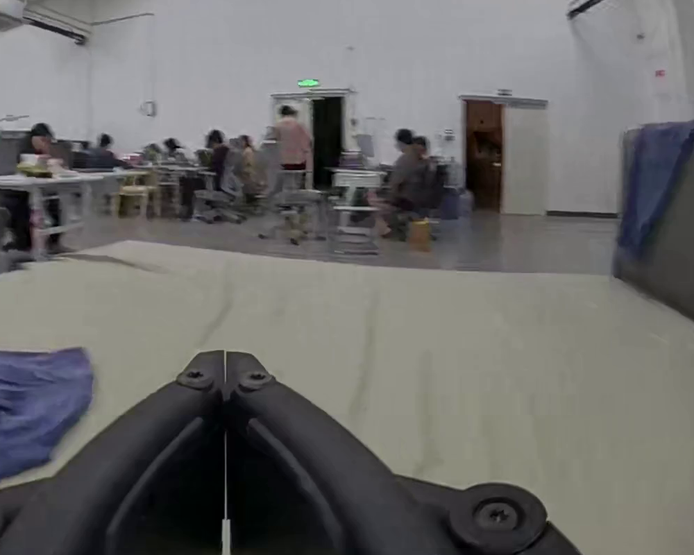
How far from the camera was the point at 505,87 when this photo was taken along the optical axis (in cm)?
634.8

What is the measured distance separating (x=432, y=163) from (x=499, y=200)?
3225mm

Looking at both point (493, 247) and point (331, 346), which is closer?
point (331, 346)

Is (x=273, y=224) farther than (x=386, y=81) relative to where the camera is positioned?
No

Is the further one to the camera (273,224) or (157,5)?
(157,5)

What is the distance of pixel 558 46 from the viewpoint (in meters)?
6.018

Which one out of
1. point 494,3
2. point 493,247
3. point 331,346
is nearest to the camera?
point 331,346

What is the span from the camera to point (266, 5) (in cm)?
615.2

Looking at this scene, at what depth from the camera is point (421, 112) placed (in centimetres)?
659.3

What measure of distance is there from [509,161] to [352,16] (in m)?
3.872

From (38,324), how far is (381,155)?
21.993ft

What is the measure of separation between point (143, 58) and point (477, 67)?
6739mm

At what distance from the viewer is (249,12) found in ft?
20.347

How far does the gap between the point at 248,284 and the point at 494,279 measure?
78.4 centimetres

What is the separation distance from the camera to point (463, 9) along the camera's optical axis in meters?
5.978

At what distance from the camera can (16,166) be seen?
5.746 feet

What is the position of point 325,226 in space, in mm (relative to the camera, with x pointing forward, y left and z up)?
(4604, 242, 591)

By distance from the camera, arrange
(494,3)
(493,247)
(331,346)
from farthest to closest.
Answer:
(494,3), (493,247), (331,346)

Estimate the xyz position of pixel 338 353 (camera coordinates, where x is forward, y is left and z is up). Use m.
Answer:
(0.753, 0.012, -0.144)

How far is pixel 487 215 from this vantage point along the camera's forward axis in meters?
6.752

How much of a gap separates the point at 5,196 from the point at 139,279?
6.459 ft

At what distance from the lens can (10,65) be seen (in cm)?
605.5

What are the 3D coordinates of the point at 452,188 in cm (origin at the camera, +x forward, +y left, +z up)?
(608.0, -169.5, 131.2)
